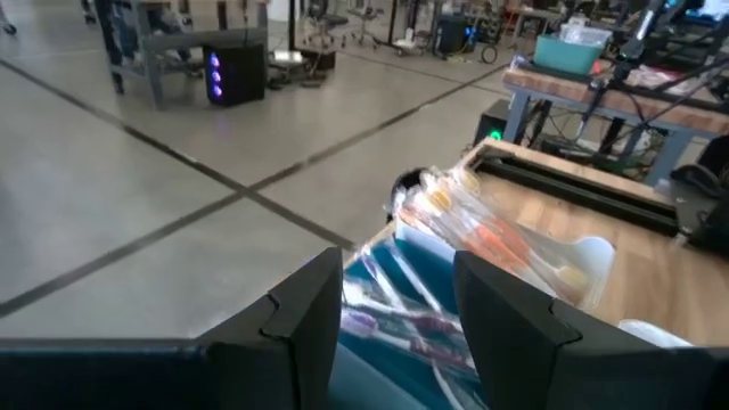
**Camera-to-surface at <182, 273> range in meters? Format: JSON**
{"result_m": 1.55}

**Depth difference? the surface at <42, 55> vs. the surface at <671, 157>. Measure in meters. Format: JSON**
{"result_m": 2.45}

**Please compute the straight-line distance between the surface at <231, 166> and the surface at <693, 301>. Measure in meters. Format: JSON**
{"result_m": 2.31}

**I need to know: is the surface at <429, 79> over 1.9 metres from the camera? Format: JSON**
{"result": true}

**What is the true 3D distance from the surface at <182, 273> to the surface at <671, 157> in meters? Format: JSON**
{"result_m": 1.98}

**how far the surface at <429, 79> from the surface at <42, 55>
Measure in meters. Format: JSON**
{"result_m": 4.25}

